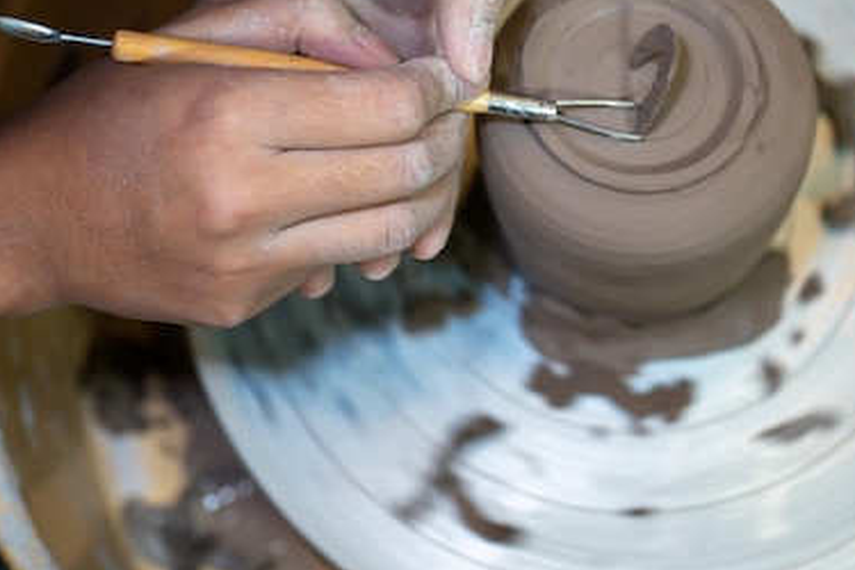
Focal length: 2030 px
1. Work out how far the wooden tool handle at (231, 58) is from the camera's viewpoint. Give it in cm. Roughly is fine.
The wooden tool handle at (231, 58) sits about 58cm away.
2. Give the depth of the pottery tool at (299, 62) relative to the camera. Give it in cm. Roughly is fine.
About 58cm.
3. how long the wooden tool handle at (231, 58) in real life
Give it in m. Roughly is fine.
Around 0.11m, longest side.
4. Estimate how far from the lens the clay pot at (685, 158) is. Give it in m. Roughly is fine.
Depth: 0.62m.
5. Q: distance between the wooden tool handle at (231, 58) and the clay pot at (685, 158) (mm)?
Approximately 143mm.
